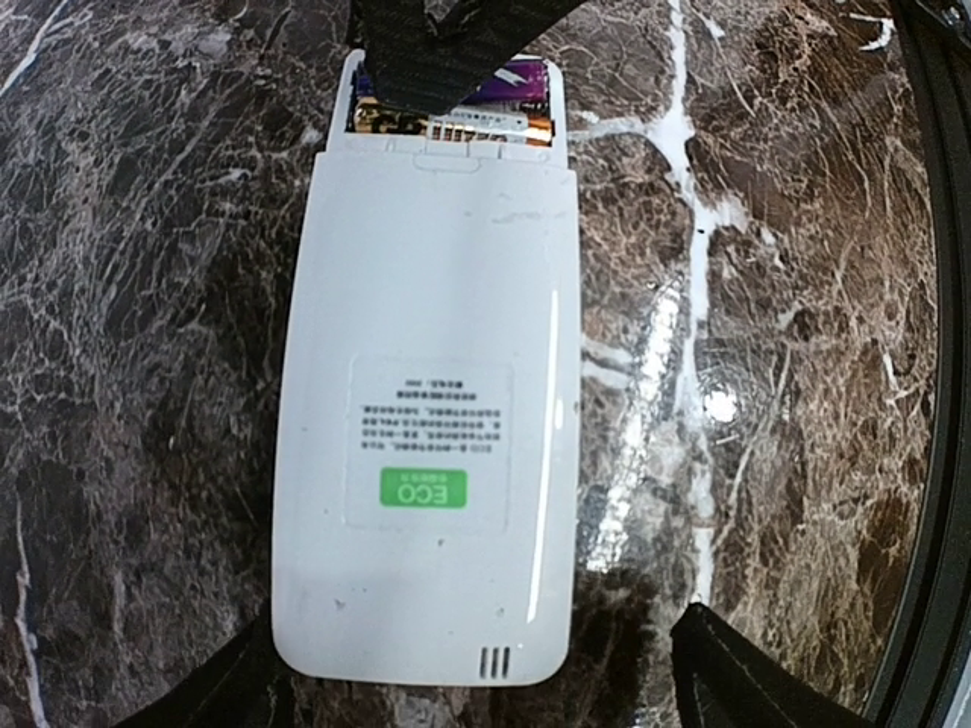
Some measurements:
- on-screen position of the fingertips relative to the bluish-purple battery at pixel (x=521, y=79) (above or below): Below.
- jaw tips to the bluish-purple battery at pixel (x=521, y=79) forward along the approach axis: 0.06 m.
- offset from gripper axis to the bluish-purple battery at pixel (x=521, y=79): Right by 0.01 m and up by 0.10 m.
